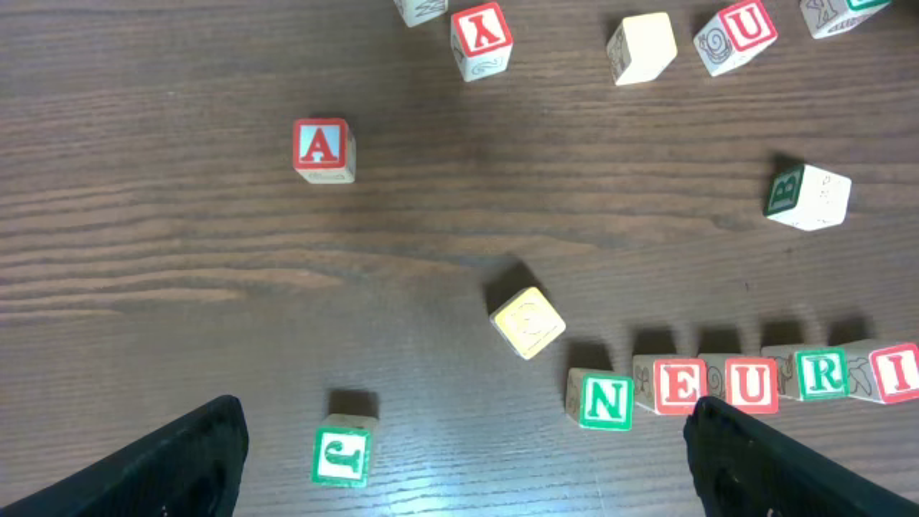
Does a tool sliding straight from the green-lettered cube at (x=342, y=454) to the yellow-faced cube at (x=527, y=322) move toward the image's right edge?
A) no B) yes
B) yes
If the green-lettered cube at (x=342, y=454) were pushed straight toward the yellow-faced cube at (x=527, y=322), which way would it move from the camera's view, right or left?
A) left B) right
B) right
